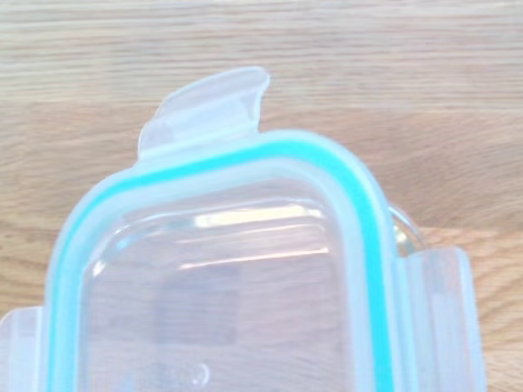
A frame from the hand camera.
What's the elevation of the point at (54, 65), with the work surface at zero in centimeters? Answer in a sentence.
Measured up from the work surface, the point at (54, 65) is at 0.0 cm.

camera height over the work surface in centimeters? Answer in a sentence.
The lens's height over the work surface is 29.4 cm.

